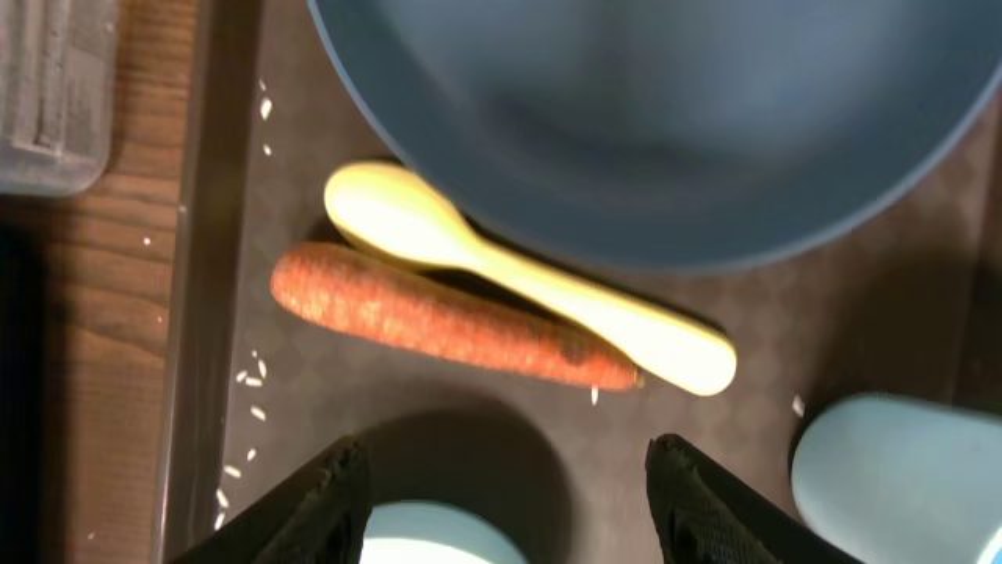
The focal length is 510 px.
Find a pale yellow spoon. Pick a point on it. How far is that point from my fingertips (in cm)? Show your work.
Where the fingertips would meet: at (499, 463), depth ≈ 9.5 cm
Pale yellow spoon: at (387, 209), depth ≈ 17.9 cm
Forward = object depth - fingertip depth = 17.9 - 9.5 = 8.4 cm
Right of the fingertips ≈ -4.0 cm
Down from the fingertips ≈ -6.0 cm
Total distance = √(forward² + right² + down²) = √(8.4² + (-4.0)² + (-6.0)²) = 11.1 cm
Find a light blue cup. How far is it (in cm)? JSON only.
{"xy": [899, 456], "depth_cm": 14.6}
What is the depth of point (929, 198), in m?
0.187
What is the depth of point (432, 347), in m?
0.164
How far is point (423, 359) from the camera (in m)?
0.187
